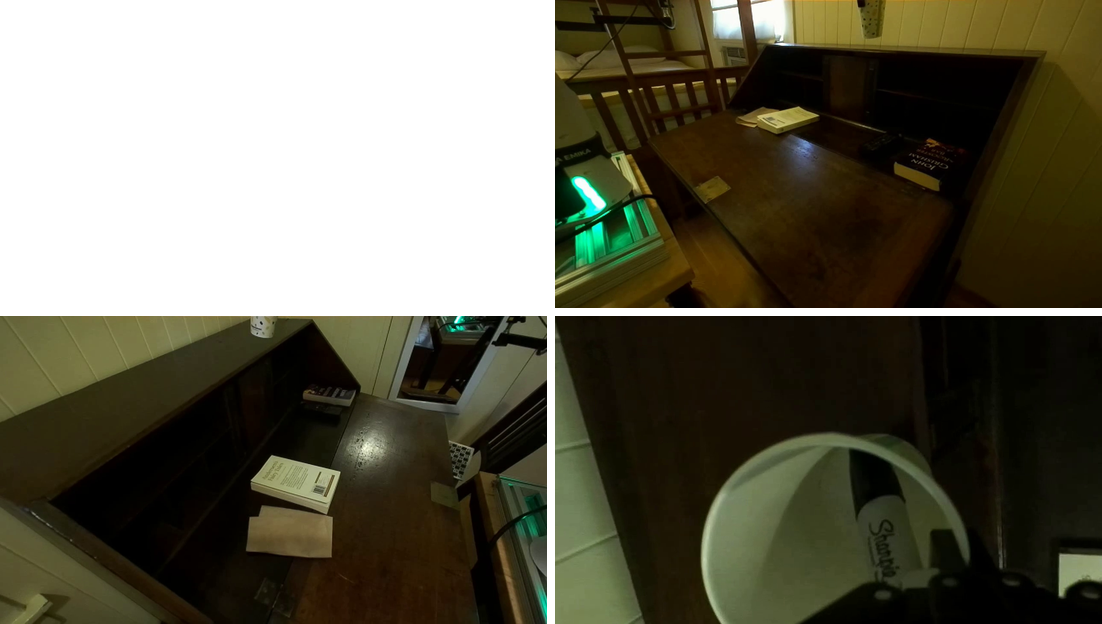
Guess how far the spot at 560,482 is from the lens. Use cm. Approx. 42.0 centimetres
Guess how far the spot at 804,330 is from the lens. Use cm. Approx. 30.3 centimetres
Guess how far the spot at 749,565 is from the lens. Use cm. Approx. 19.6 centimetres
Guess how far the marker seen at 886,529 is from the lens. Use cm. Approx. 17.3 centimetres
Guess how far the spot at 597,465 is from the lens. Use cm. Approx. 43.1 centimetres
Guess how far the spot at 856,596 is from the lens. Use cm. Approx. 11.8 centimetres
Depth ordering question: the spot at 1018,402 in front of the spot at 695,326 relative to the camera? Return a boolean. False
